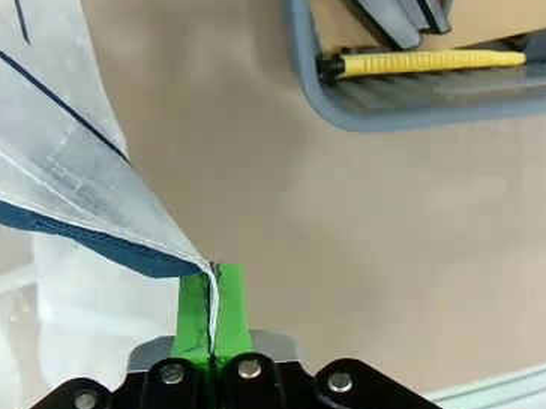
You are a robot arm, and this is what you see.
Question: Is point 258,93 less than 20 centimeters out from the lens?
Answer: no

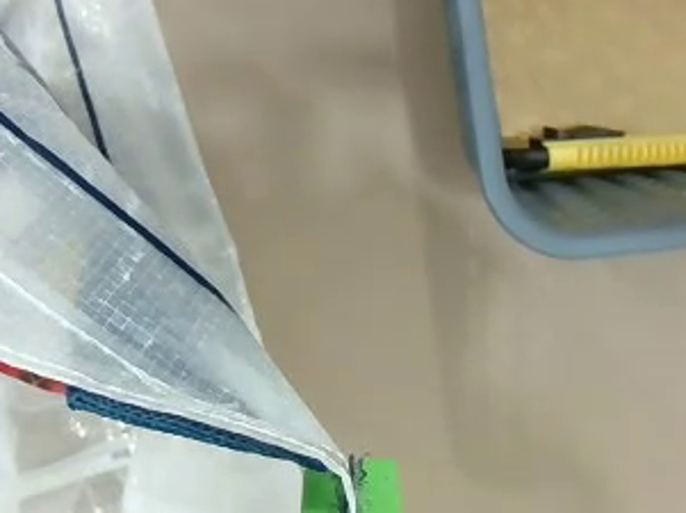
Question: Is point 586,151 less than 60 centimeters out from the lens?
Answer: yes

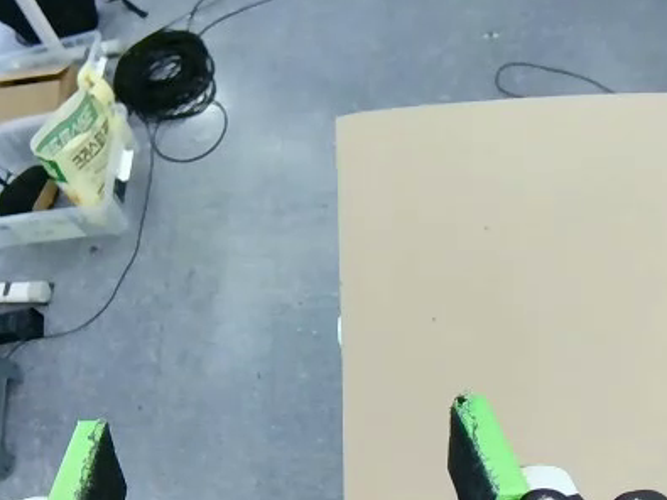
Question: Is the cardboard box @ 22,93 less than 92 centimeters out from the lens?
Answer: no

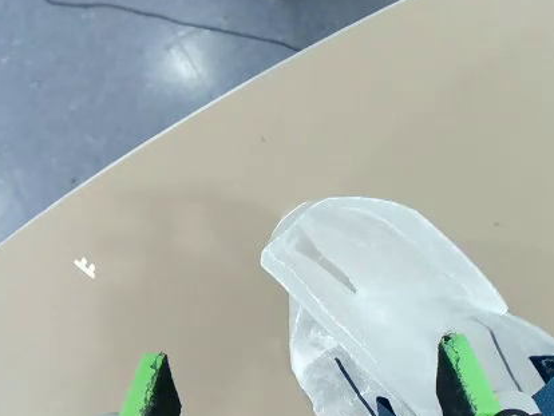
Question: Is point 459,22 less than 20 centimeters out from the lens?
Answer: no

